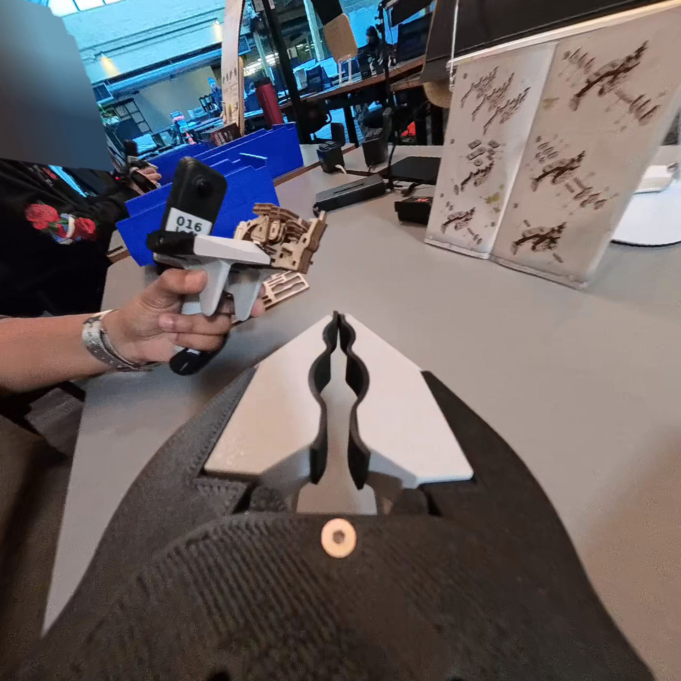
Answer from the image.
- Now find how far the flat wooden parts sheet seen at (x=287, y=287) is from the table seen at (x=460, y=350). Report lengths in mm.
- Just about 232 millimetres.
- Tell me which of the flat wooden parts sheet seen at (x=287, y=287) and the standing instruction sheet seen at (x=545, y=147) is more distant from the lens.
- The flat wooden parts sheet is the more distant one.
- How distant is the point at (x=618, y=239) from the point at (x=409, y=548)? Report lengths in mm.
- Close to 352 millimetres.
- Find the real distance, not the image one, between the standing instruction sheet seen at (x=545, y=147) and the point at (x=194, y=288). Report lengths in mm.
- Just about 305 millimetres.
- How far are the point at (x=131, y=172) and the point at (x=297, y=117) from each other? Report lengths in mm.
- I'd say 910 millimetres.
